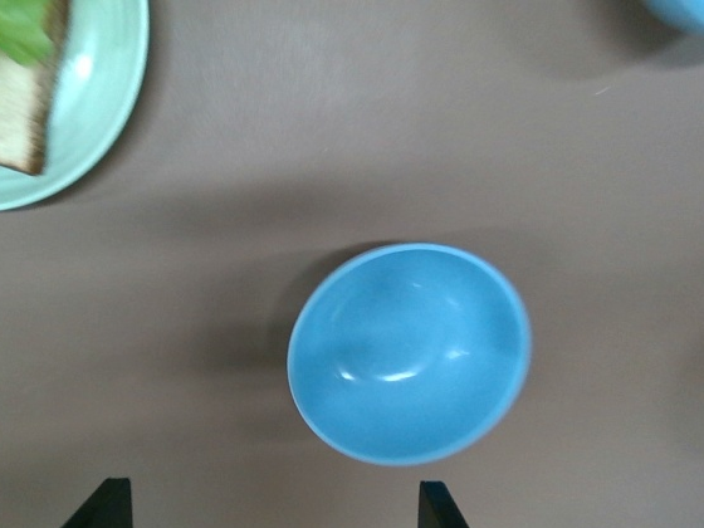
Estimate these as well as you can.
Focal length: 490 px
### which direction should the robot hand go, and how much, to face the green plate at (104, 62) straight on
93 mm left; 178 mm up

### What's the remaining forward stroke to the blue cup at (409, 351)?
150 mm

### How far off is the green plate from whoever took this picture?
244 mm

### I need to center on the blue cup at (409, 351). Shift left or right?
Right

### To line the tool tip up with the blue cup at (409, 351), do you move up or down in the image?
Up

